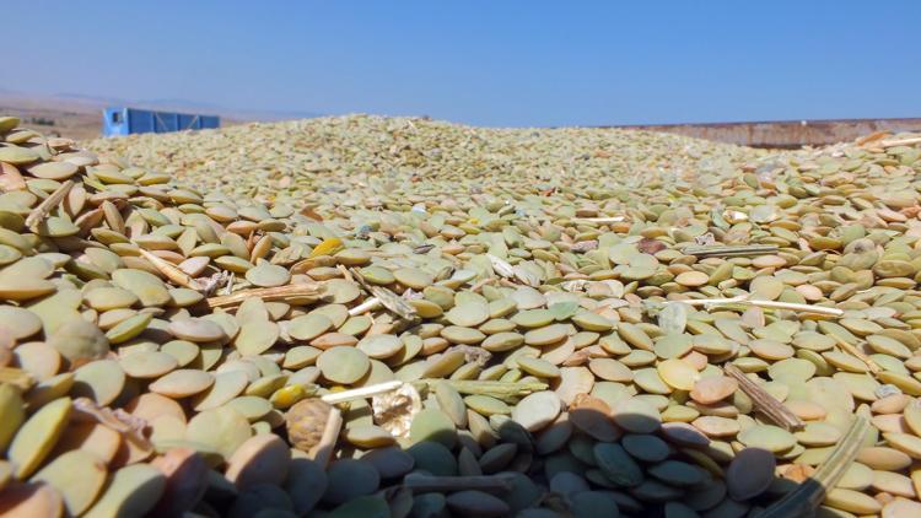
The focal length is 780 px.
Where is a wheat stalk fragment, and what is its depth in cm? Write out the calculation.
Pixel: (763, 305)
Edges: (669, 301), (843, 311)
Span in pixels = sqrt((843 - 669)**2 + (311 - 301)**2) = 174 px
Actual span ~ 2.7 cm
Distance = focal length * actual span / span in pixels = 780 * 2.7 / 174 = 12.1 cm
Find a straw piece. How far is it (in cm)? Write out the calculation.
Pixel: (269, 295)
Edges: (208, 301), (322, 289)
Span in pixels = sqrt((322 - 208)**2 + (301 - 289)**2) = 115 px
Actual span ~ 1.6 cm
Distance = focal length * actual span / span in pixels = 780 * 1.6 / 115 = 10.9 cm
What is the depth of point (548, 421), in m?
0.097
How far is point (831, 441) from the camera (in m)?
0.096
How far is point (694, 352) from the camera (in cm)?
10.7
